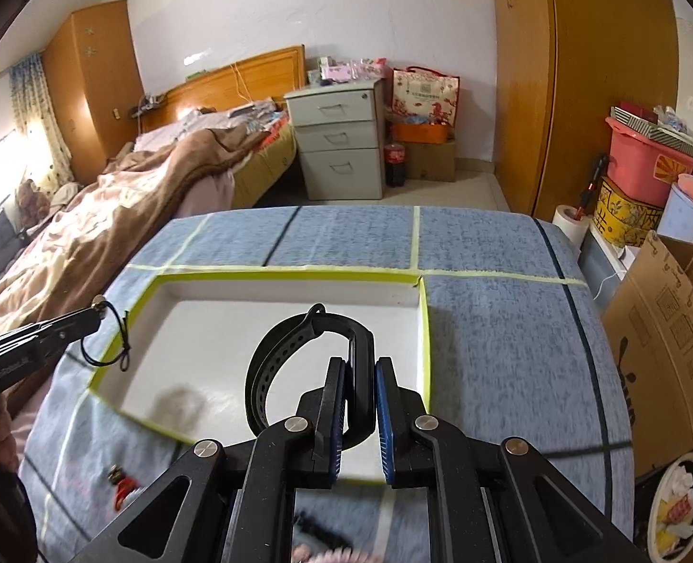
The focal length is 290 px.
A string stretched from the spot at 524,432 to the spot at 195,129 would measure 178.8 centimetres.
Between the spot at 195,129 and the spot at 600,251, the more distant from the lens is the spot at 195,129.
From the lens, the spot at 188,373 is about 21.5 centimetres away.
